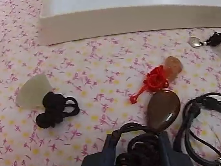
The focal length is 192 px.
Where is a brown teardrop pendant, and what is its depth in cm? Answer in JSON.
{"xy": [162, 110], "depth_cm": 13.8}
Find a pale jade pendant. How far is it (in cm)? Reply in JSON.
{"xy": [35, 92], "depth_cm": 14.4}
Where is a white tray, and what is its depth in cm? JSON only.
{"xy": [155, 25], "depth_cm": 19.8}
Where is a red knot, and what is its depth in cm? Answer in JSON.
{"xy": [156, 80], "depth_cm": 15.6}
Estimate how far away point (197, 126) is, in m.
0.144
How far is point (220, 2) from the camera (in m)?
0.271
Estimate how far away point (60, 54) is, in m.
0.174
